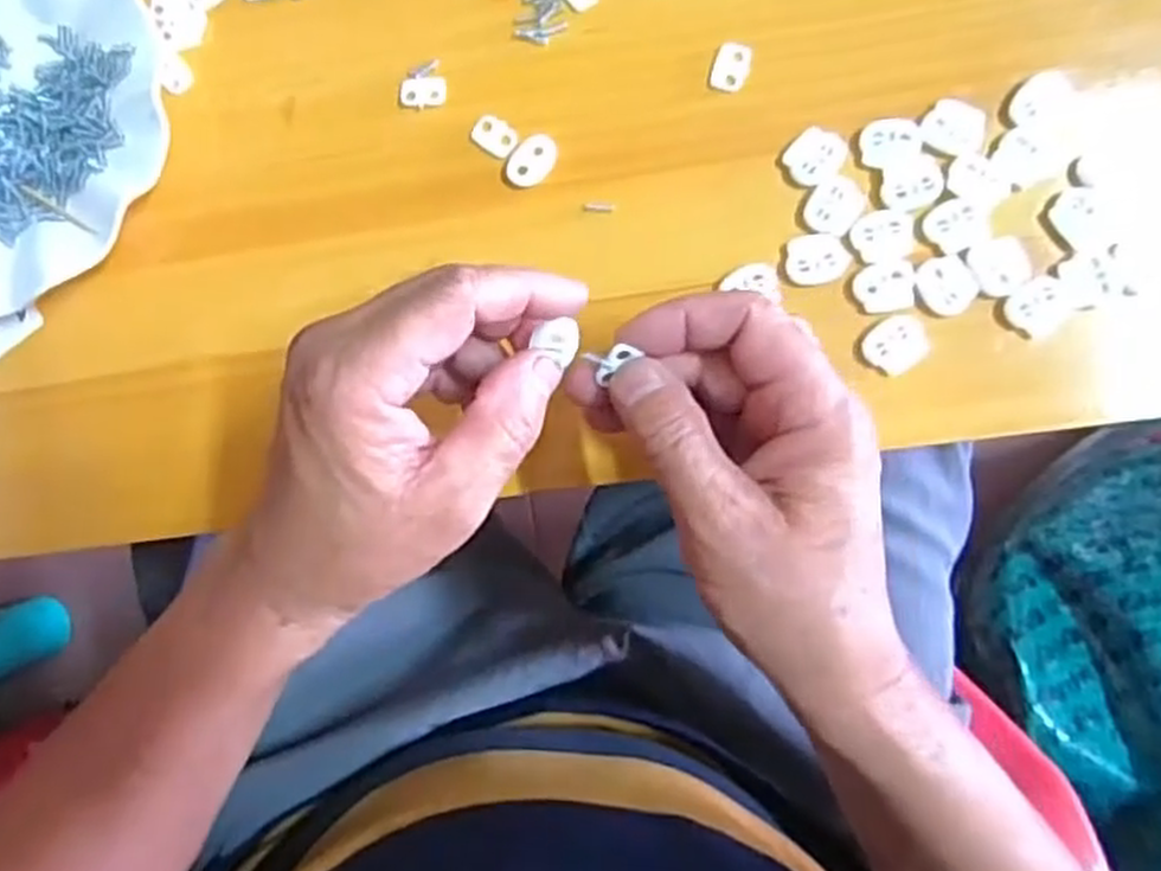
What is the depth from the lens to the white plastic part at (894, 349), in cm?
34.4
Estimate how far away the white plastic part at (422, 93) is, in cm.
38.6
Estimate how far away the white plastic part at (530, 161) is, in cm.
37.8
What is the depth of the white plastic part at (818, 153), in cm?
35.4
